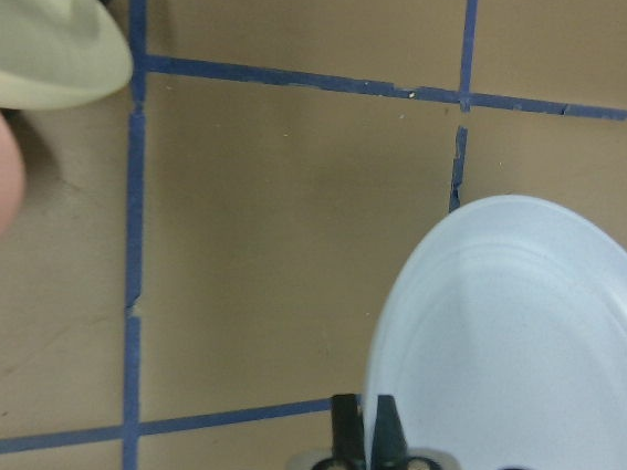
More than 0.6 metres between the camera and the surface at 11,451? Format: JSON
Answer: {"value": false}
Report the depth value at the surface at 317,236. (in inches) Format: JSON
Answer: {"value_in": 14.6}
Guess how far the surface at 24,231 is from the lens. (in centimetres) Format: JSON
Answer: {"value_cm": 30.3}
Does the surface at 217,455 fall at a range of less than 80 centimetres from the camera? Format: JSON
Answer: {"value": true}
